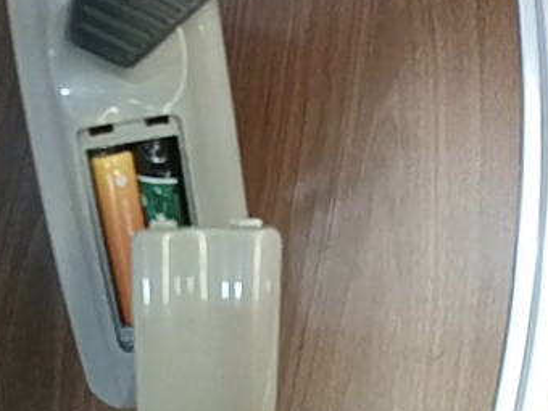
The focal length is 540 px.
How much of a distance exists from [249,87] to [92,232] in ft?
0.688

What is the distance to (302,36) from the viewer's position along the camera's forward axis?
0.317 m

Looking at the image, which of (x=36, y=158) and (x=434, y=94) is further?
(x=434, y=94)

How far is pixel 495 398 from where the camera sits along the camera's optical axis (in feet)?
0.943

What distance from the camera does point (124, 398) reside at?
0.132 meters

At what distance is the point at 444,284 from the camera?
297 millimetres

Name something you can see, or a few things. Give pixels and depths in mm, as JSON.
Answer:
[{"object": "orange battery", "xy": [113, 228], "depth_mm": 117}, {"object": "remote control", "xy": [42, 45], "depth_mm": 108}, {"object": "light grey battery cover", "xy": [203, 353], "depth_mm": 84}, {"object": "dark battery", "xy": [163, 190], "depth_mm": 118}]

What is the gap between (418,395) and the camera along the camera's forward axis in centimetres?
28.8

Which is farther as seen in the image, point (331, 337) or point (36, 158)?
point (331, 337)

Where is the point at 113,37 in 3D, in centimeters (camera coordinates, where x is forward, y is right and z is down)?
(10.3, -3.2, -3.4)

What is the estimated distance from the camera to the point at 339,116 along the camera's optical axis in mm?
310

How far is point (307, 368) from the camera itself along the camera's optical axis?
0.951 feet

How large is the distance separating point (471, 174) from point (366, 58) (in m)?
0.092

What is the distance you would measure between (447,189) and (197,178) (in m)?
0.219

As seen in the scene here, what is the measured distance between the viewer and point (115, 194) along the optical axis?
115 mm

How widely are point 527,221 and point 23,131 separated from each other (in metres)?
0.311

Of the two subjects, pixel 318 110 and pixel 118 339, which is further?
pixel 318 110

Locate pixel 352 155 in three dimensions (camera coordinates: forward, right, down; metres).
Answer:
(0.307, 0.045, -0.028)
